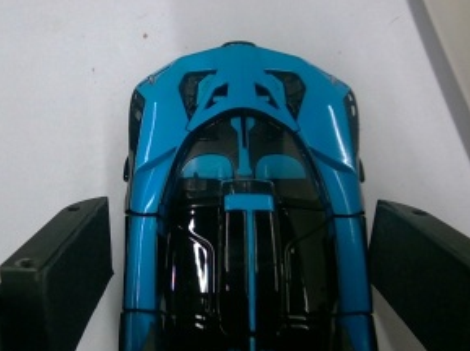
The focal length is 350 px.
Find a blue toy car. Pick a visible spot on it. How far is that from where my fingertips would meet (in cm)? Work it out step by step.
Where the fingertips would meet: pixel (232, 212), depth ≈ 11.2 cm
Blue toy car: pixel (246, 314), depth ≈ 7.0 cm
Ahead = object depth - fingertip depth = 7.0 - 11.2 = -4.2 cm
Right of the fingertips ≈ -0.1 cm
Down from the fingertips ≈ 1.8 cm
Distance = √(ahead² + right² + down²) = √((-4.2)² + (-0.1)² + 1.8²) = 4.6 cm
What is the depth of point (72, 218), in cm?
7.9
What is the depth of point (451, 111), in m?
0.13
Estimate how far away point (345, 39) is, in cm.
13.8
